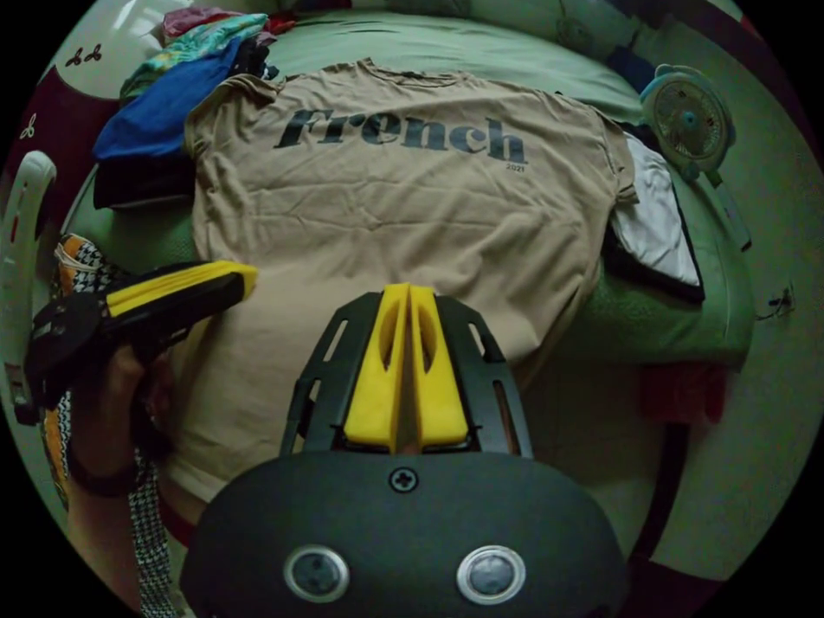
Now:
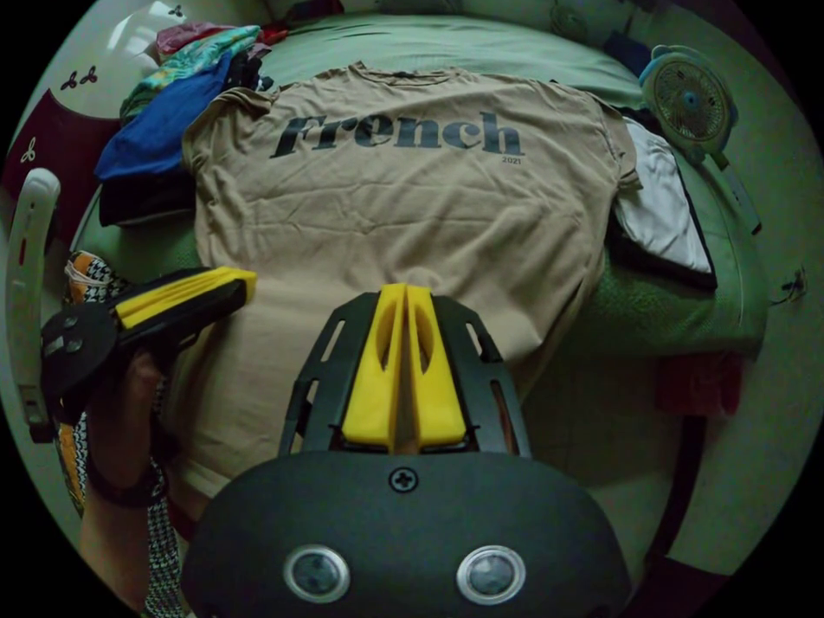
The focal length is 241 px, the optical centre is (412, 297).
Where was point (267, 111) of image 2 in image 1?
[272, 100]
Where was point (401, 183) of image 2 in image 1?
[407, 183]
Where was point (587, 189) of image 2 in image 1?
[586, 201]
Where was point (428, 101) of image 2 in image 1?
[435, 103]
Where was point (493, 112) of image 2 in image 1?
[499, 119]
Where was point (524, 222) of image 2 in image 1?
[527, 229]
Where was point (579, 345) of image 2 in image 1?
[572, 349]
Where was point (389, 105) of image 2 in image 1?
[397, 104]
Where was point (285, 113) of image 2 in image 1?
[290, 104]
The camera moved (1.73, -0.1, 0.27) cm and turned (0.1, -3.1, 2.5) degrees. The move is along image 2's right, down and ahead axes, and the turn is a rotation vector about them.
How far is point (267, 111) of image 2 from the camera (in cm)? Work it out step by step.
Match in image 1: (272, 100)
Lens distortion: too large to triangulate
Depth ≈ 32.9 cm
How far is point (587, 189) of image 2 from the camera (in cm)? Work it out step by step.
Match in image 1: (586, 201)
Lens distortion: too large to triangulate
Depth ≈ 24.4 cm
